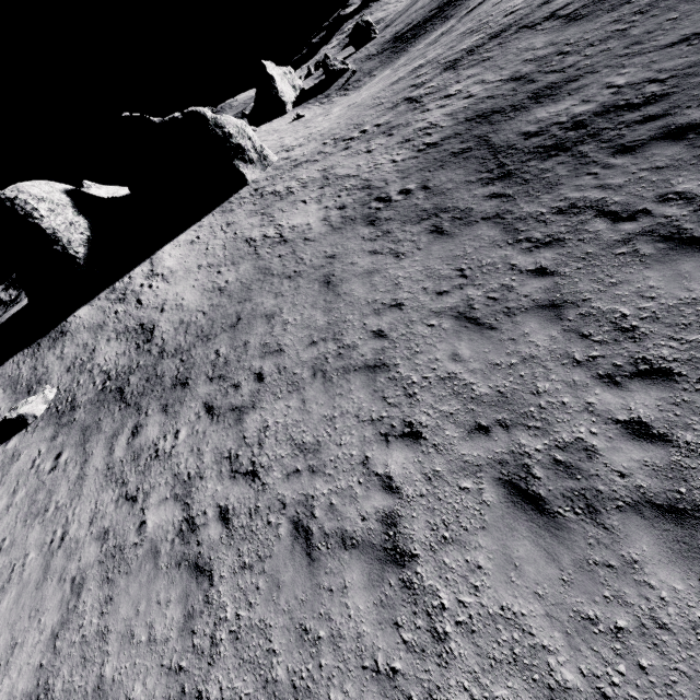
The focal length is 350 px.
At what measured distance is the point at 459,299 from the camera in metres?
8.83

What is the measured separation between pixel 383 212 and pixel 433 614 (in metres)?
12.9

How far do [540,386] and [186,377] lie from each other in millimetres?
11617

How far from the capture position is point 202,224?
24.5 m

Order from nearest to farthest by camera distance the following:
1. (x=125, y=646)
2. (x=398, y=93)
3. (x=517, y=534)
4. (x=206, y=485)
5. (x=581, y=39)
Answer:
(x=517, y=534)
(x=125, y=646)
(x=206, y=485)
(x=581, y=39)
(x=398, y=93)

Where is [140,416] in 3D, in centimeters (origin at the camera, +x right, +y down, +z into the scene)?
(-758, 240, 1267)

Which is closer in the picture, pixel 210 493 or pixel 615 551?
pixel 615 551

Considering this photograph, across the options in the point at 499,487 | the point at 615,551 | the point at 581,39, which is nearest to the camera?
the point at 615,551

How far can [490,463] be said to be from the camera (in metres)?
5.96

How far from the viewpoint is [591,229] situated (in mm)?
8047

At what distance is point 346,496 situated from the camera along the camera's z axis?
6.92 metres

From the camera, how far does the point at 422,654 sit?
15.7ft

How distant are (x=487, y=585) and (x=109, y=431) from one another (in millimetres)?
13340

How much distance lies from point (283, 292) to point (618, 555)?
1205cm

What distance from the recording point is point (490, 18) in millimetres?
25047

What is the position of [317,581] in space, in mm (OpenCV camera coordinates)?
(-564, 4046, 6121)

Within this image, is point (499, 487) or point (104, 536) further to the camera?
point (104, 536)

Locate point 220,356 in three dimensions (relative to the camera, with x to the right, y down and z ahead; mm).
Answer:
(-4762, 221, 12859)

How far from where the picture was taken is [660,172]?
805cm

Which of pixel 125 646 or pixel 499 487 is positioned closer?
pixel 499 487

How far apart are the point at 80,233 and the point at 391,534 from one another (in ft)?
86.1

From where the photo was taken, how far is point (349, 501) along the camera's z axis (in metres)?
6.81

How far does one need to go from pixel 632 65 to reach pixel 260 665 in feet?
61.2
